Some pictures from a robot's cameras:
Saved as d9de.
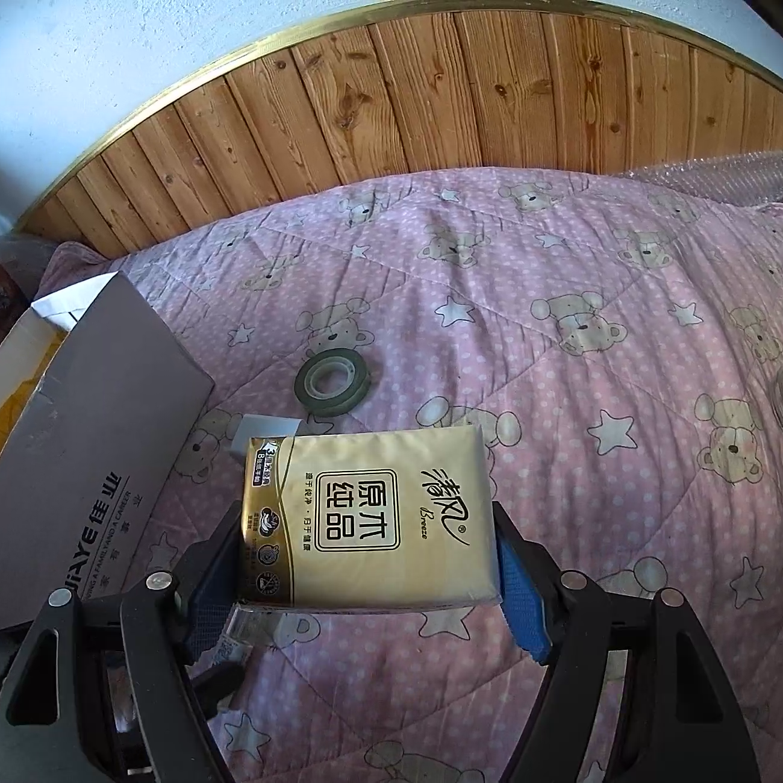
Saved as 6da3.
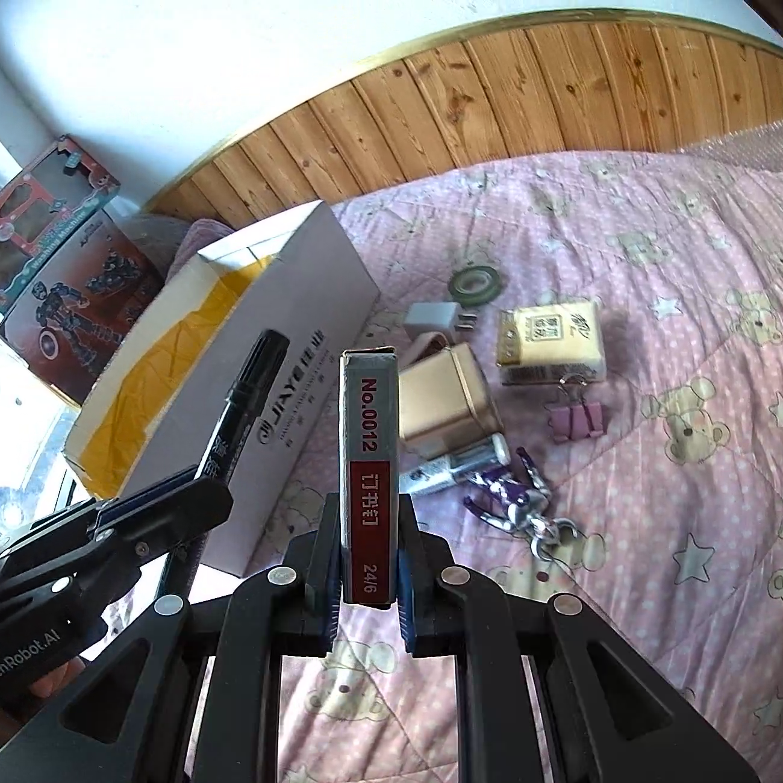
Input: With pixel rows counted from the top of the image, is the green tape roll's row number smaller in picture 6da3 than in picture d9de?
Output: Yes.
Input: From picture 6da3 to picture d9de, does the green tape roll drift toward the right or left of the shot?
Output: Left.
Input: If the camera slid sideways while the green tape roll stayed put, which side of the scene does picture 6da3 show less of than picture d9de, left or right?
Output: Right.
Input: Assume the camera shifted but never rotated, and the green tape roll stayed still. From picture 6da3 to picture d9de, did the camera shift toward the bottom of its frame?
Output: No.
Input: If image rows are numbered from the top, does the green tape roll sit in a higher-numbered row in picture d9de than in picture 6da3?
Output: Yes.
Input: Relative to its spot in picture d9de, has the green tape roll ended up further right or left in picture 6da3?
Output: Right.
